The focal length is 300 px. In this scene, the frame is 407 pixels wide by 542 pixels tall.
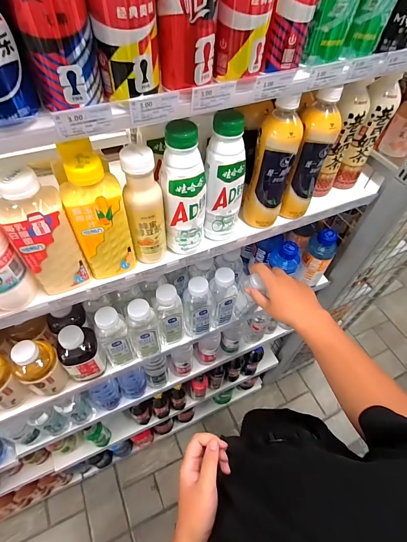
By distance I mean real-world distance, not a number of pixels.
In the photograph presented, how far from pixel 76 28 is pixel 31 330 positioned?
518 mm

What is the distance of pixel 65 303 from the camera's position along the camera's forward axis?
0.439m

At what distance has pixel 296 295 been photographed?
1.763 feet

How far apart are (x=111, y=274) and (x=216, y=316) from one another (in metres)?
0.289

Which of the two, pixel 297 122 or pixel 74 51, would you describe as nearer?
pixel 74 51

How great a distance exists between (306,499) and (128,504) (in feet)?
4.355

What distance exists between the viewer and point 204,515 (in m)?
0.411

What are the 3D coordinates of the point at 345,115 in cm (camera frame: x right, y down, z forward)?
(22.3, -24.5, 47.1)

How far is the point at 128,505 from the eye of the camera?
133.7cm

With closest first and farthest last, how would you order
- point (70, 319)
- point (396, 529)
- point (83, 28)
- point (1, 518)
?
point (83, 28) < point (396, 529) < point (70, 319) < point (1, 518)

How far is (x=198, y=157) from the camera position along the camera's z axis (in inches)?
15.11

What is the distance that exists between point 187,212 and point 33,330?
40.2cm

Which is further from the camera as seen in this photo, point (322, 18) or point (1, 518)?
point (1, 518)

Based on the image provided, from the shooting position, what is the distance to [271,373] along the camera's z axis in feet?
5.116

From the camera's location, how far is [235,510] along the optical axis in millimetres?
402

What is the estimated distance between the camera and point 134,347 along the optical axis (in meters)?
0.646

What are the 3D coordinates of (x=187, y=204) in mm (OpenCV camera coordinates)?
(-22, -91, 412)

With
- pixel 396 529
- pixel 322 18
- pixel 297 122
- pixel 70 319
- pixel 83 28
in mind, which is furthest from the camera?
pixel 70 319

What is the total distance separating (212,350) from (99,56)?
0.750 meters

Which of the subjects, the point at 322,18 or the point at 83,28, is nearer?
the point at 83,28

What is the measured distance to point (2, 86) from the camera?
0.249 m

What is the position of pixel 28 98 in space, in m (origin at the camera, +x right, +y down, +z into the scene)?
(-0.152, -0.150, 0.261)

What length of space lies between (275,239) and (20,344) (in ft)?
1.788
